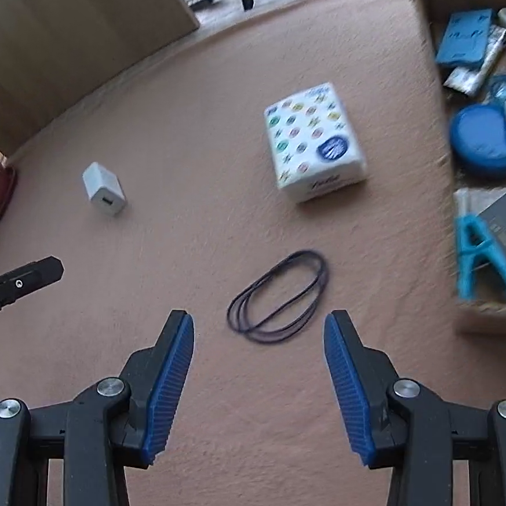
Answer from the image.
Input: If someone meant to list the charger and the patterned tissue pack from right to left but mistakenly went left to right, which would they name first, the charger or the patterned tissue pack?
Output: the charger
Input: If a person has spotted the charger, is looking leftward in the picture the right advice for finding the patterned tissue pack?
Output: no
